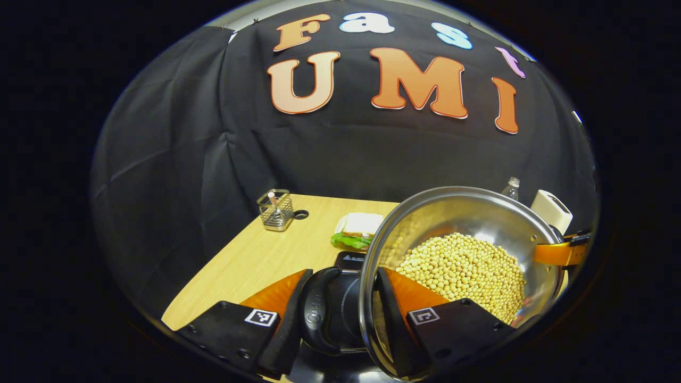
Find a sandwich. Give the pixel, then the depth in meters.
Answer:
[359,229], 0.394 meters

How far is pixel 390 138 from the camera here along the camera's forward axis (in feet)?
1.695

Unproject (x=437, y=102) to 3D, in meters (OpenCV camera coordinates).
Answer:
(0.313, -0.330, 0.401)

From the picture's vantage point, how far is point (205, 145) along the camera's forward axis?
473mm

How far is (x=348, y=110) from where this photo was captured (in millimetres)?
498

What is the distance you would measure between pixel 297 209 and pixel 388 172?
346 mm

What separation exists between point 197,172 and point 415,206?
0.689 metres

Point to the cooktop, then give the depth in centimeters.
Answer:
(348, 260), 29.1 centimeters

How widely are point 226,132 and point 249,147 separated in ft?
0.433

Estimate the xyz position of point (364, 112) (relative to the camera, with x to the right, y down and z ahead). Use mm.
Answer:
(77, -298, 492)

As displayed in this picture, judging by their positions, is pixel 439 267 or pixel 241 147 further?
pixel 241 147

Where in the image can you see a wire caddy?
[275,209]

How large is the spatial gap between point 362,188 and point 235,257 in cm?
50.3

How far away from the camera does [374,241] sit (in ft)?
0.426

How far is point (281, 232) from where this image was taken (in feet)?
1.370

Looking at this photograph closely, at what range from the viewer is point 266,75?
476 mm

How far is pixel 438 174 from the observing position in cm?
53.1

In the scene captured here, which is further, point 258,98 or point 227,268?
point 258,98

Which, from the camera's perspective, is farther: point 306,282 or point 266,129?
point 266,129

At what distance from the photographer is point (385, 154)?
1.807 ft
